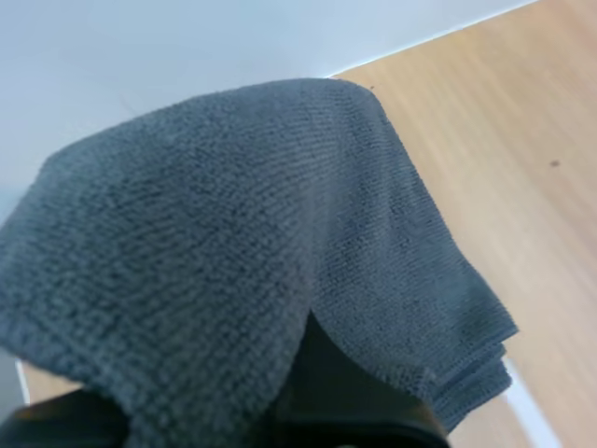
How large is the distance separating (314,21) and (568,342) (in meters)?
0.228

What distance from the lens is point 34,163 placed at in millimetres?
194

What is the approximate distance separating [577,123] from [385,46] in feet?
0.455

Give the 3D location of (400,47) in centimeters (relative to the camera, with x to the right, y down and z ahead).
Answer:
(6.6, -11.9, 24.7)

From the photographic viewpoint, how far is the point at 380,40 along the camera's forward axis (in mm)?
234

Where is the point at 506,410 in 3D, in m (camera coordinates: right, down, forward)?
(0.104, 0.098, 0.186)

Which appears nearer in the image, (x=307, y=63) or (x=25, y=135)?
(x=25, y=135)

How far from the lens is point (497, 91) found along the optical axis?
245mm

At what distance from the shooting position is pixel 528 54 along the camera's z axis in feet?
0.837

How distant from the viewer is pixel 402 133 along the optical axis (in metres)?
0.232

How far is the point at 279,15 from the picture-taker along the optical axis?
19.3cm

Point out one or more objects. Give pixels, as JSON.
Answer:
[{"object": "towel", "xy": [232, 232]}]

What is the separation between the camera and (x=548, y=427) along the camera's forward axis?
0.606 feet

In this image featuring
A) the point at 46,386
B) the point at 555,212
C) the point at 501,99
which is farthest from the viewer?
the point at 501,99

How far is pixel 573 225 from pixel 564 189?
23mm

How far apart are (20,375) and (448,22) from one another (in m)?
0.331

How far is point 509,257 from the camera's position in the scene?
0.693 feet

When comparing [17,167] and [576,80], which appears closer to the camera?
[17,167]
